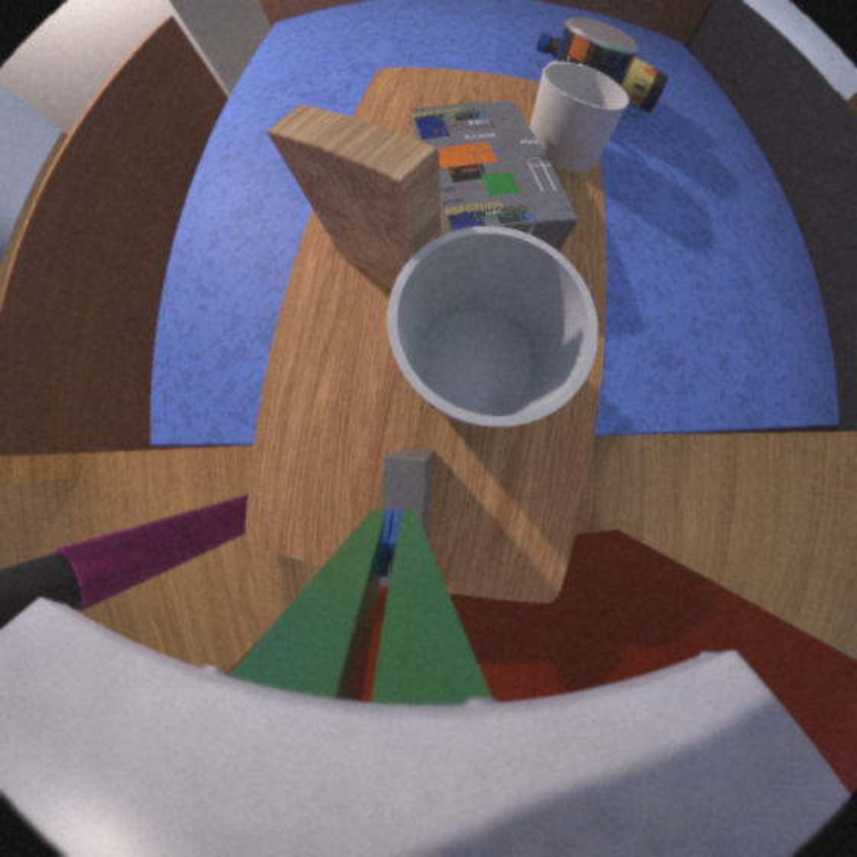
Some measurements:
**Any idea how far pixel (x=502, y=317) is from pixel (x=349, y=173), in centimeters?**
15 centimetres

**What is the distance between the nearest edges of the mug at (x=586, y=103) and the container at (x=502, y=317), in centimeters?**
16 centimetres

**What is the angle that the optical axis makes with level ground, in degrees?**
87°

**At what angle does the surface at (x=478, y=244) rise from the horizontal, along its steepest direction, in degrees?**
90°

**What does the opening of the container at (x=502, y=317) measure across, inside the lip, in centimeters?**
9 centimetres

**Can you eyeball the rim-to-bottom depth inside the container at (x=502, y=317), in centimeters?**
10 centimetres

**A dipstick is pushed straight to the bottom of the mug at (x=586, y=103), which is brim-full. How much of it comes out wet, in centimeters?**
8 centimetres

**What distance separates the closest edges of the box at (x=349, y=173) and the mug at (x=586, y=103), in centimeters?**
17 centimetres

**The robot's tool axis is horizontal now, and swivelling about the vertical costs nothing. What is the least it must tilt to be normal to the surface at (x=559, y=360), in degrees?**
2°

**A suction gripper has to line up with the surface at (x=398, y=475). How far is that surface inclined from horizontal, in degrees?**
0°

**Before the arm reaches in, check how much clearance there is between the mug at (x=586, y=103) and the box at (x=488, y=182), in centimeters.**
2 centimetres

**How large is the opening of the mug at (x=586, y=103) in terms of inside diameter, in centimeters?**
7 centimetres

